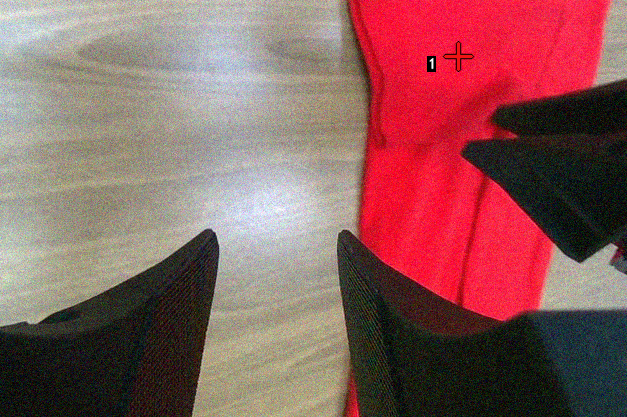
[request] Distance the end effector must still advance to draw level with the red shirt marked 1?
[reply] 0.17 metres
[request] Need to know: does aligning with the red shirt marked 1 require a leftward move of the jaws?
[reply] no
